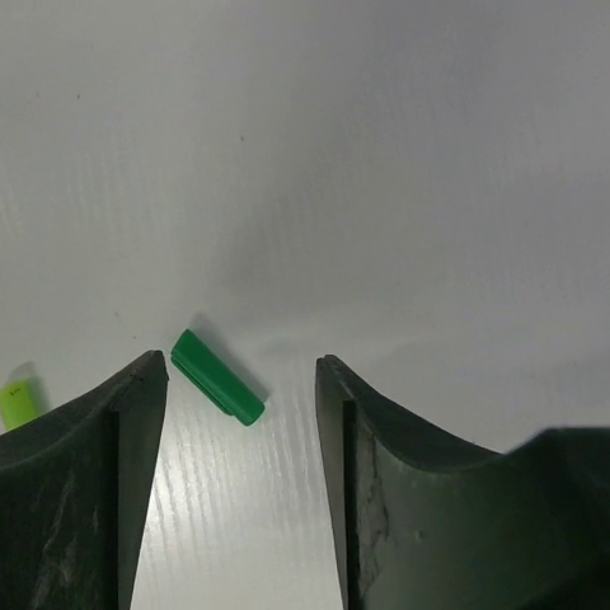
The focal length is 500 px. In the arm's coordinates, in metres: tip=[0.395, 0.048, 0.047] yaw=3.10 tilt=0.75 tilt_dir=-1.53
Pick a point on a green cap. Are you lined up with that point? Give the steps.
Green cap: pixel (206, 371)
Where the gripper would land if lowered vertically: (259, 332)
Gap right in the picture ≈ -0.018 m
Gap up in the picture ≈ -0.013 m
Picture right, in the arm's axes = (cos(yaw), sin(yaw)) = (cos(3.10), sin(3.10)) = (-0.999, 0.042)
Picture up, in the arm's axes = (-sin(yaw), cos(yaw)) = (-0.042, -0.999)
Move = gap right × picture right + gap up × picture up = -0.018 × (-0.999, 0.042) + (-0.013) × (-0.042, -0.999) = (0.019, 0.012) m
Target = tip + move = (0.395, 0.048) + (0.019, 0.012) = (0.414, 0.060) m
Length of the move = √(0.019² + 0.012²) = 0.022 m
Lined up (within 0.02 m)? 0.022 ≥ 0.02, so no
